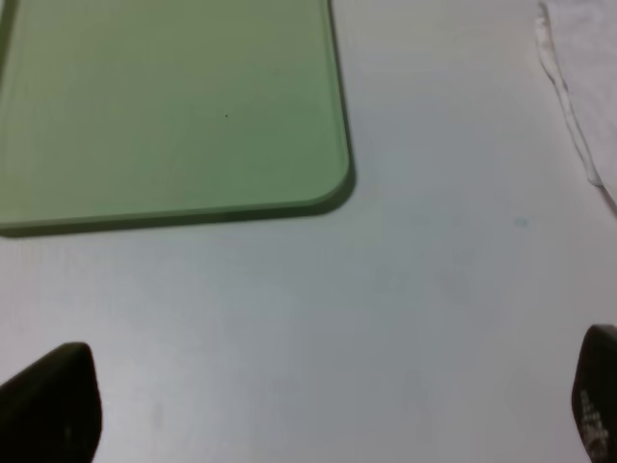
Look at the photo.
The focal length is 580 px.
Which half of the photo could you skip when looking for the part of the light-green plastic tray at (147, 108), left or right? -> Right
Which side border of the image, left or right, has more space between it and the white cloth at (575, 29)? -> Left
